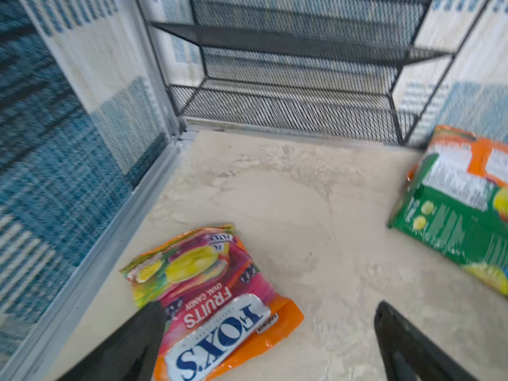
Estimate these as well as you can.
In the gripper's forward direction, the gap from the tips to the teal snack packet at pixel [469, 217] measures 0.163m.
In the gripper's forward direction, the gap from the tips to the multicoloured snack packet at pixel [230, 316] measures 0.067m.
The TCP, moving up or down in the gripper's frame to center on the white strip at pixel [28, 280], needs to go 0.116m down.
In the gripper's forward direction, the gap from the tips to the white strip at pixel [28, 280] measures 0.125m.
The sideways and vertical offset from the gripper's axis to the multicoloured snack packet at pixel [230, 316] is 0.031m to the left and 0.097m down.
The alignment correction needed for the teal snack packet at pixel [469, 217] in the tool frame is 0.255m to the right and 0.064m down.
